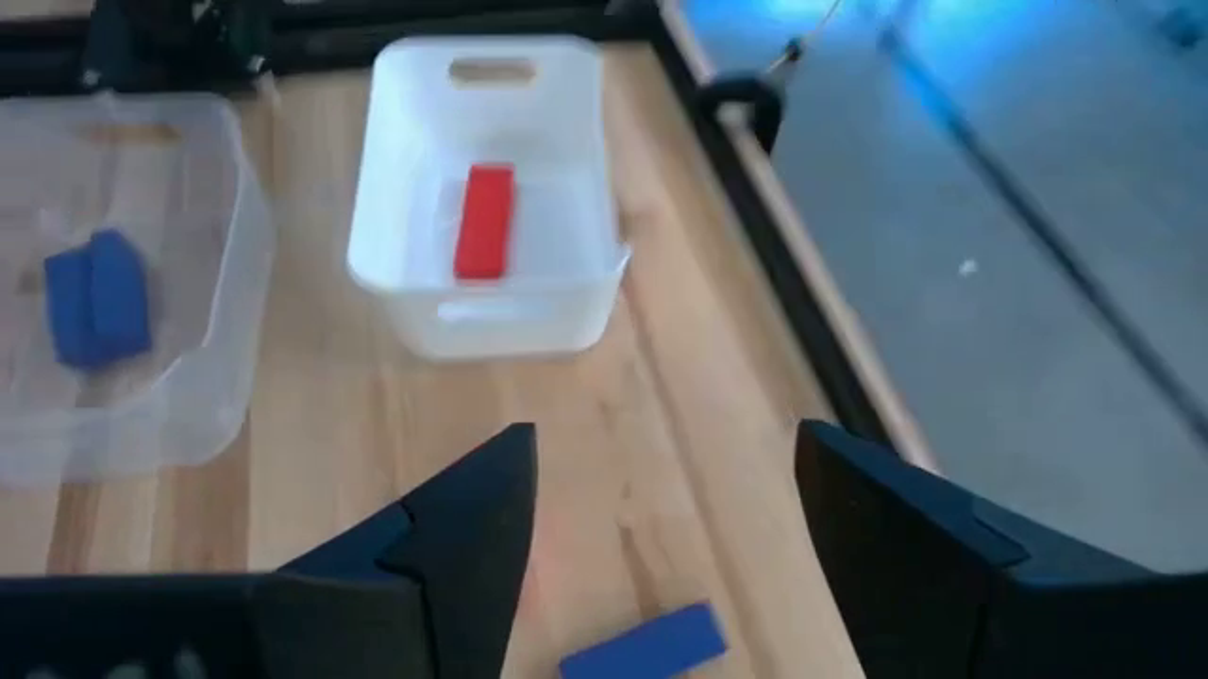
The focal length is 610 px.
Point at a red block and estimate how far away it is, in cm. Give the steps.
Pixel: (487, 217)
Edge pixels: (460, 219), (511, 225)
Size in pixels = sqrt((511 - 460)**2 + (225 - 219)**2) = 51 px
Physical size ~ 3.3 cm
Distance from the camera = focal length * physical size / size in pixels = 610 * 3.3 / 51 = 39.5 cm
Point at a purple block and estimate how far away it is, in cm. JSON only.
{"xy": [642, 644], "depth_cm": 27.8}
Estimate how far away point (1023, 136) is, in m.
1.991
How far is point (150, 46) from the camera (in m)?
0.432
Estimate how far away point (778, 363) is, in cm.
38.0
